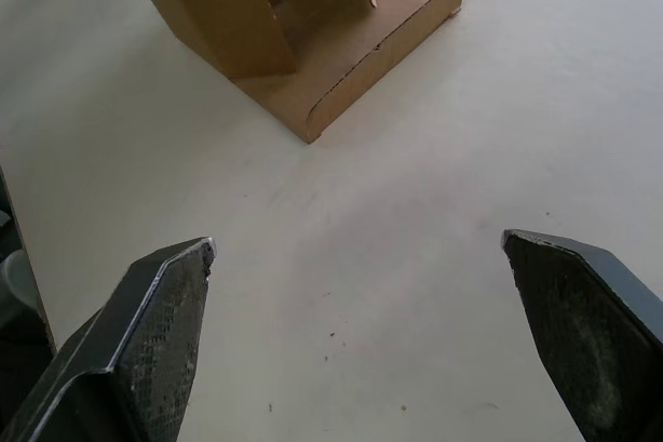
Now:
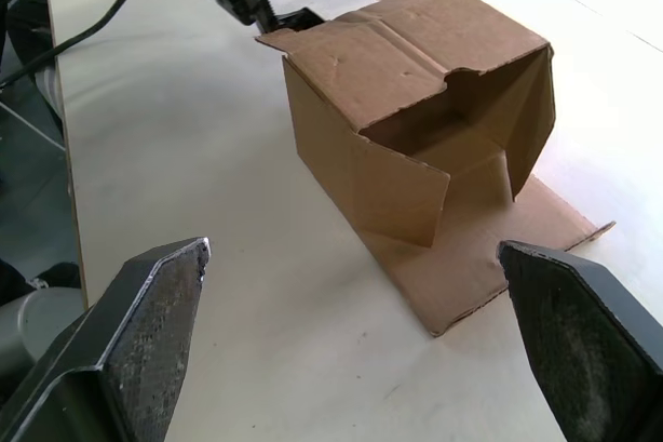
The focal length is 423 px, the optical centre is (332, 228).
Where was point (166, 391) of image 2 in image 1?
on the gripper
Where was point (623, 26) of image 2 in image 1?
out of view
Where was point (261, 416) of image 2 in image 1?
hidden
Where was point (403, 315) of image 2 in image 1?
[279, 135]
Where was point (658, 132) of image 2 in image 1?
out of view
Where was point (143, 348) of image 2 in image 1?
on the gripper
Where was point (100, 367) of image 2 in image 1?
on the gripper
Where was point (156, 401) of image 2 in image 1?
on the gripper
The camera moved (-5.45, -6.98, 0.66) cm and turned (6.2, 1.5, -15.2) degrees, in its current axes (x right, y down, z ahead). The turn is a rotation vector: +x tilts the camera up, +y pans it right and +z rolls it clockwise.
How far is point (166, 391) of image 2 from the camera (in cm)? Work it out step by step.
In image 1: it moves with the camera, so can't triangulate
Estimated depth ≈ 7.5 cm
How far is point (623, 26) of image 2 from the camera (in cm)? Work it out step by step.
In image 1: out of view, so can't triangulate
Estimated depth ≈ 32.9 cm
